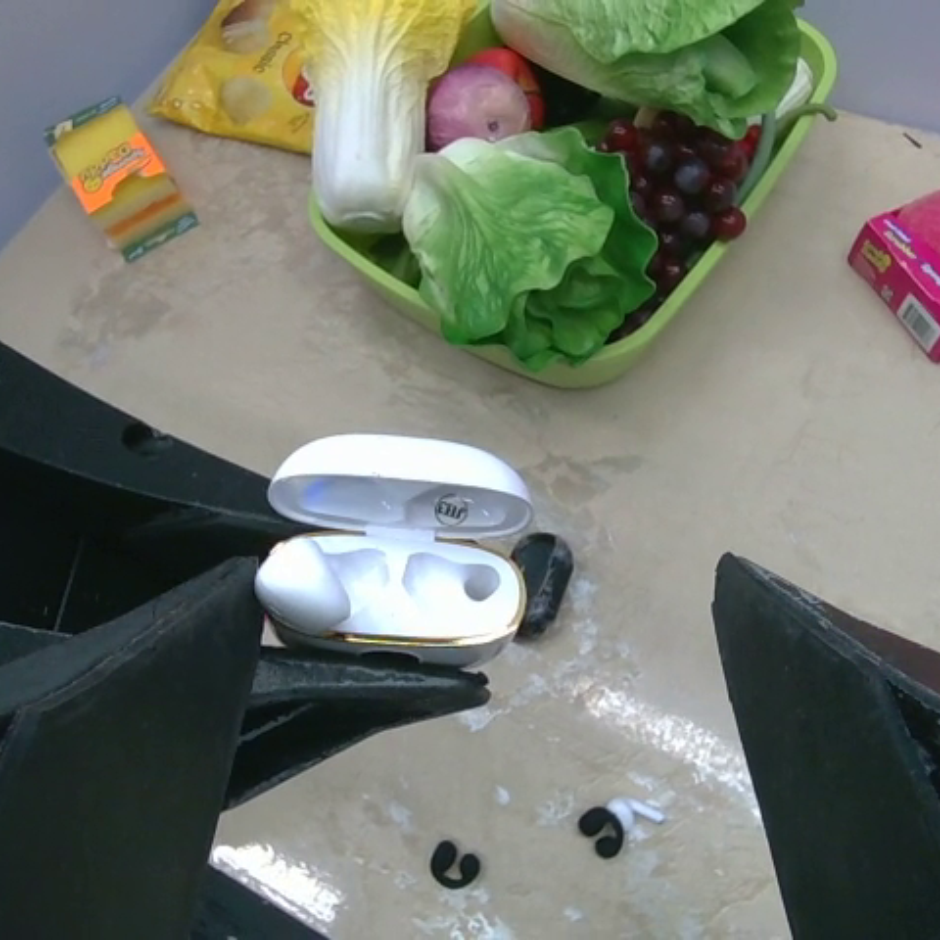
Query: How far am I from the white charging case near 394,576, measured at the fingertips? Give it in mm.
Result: Roughly 20 millimeters.
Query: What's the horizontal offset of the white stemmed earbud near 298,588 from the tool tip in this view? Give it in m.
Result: 0.036 meters left, more or less.
